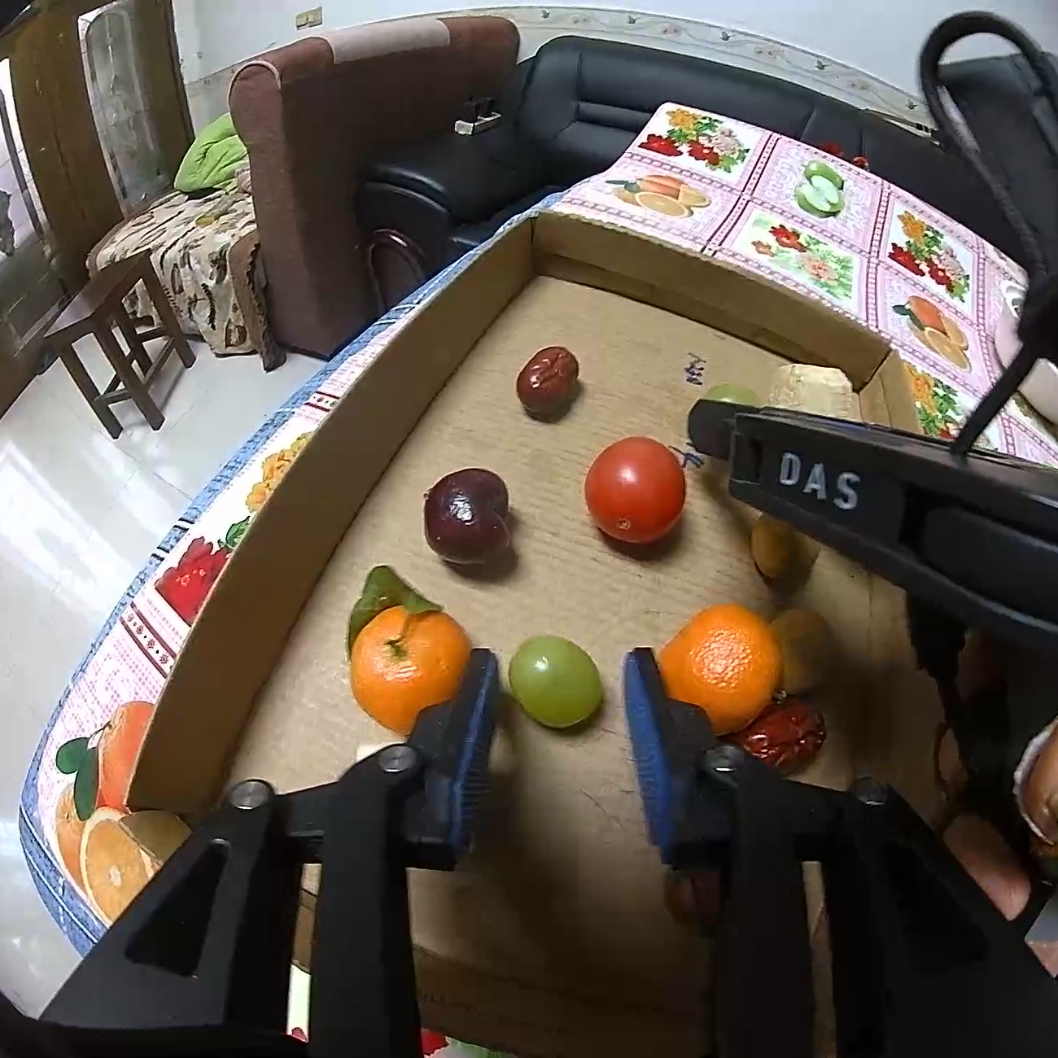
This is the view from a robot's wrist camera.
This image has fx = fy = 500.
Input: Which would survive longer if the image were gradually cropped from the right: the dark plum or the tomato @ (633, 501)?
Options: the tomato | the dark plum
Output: the dark plum
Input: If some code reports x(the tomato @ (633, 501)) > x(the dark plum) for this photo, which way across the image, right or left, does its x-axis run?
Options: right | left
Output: right
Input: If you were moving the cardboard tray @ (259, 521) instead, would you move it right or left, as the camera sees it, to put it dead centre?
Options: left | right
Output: right
